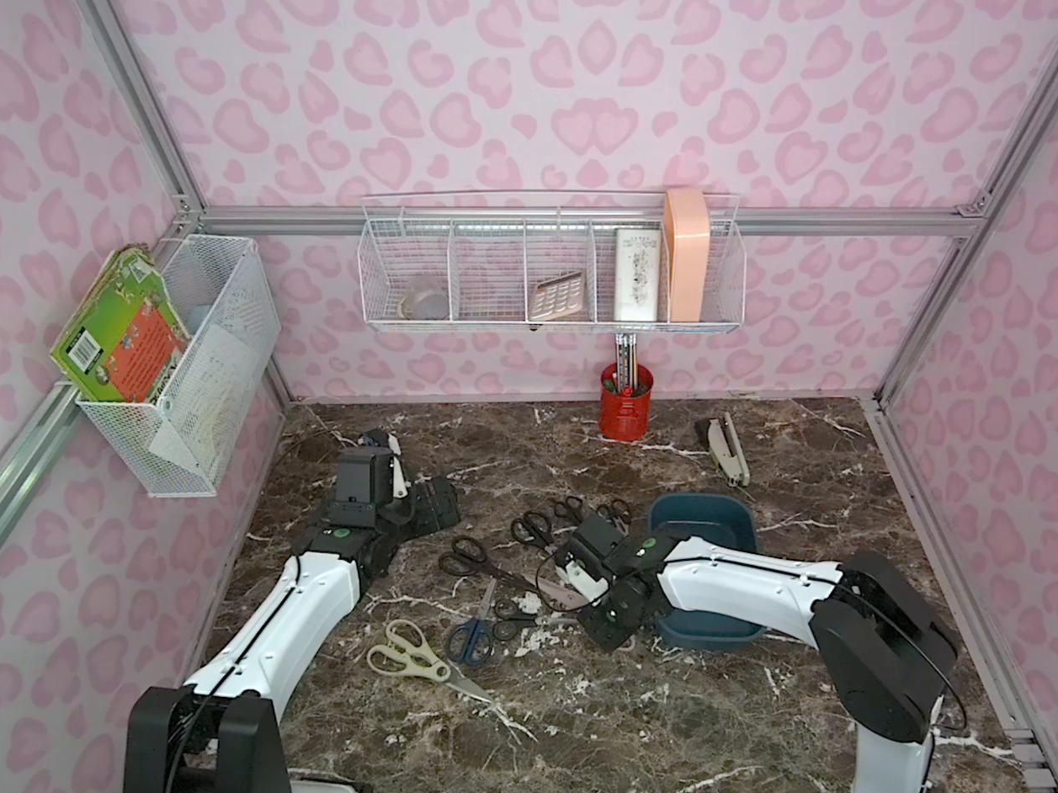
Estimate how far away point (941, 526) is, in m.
1.094
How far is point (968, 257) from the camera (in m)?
1.005
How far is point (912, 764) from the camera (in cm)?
55.3
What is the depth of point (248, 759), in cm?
41.8
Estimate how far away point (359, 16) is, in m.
0.788
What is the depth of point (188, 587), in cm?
97.2
